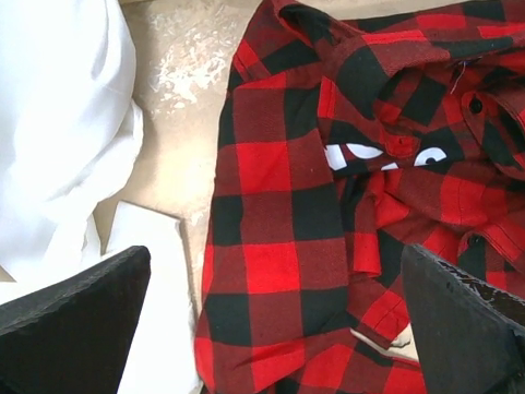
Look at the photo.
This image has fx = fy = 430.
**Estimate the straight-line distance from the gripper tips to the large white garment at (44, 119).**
25.4 centimeters

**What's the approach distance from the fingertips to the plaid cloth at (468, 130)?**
17.3 centimeters

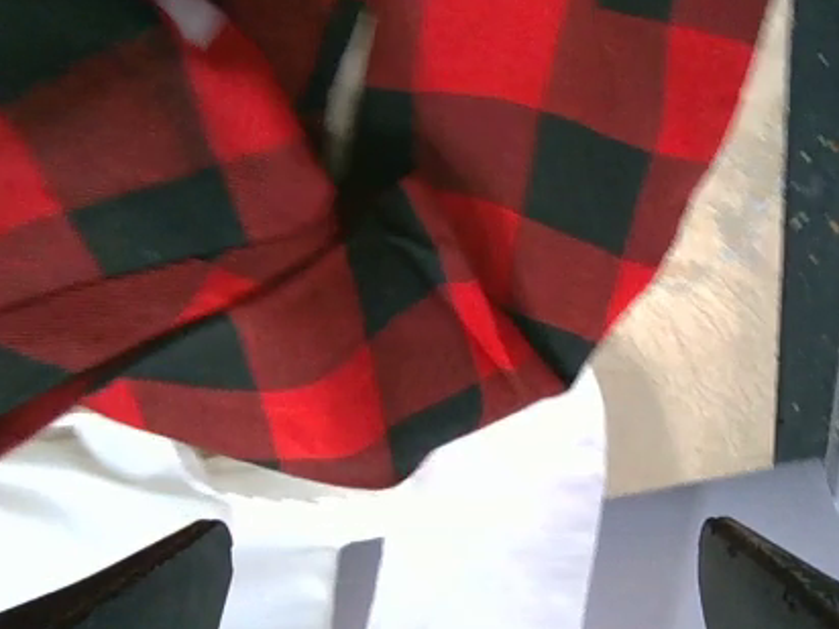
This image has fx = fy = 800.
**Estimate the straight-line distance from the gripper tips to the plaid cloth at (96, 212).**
11.0 centimeters

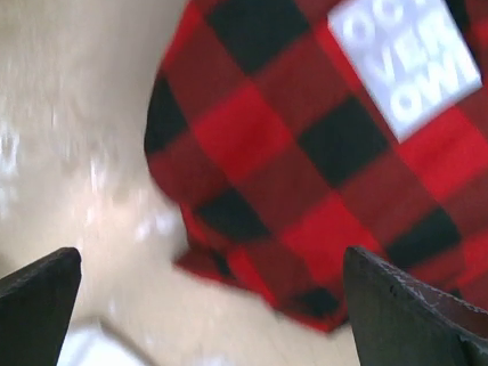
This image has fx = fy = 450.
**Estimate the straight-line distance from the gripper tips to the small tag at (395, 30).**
14.1 centimeters

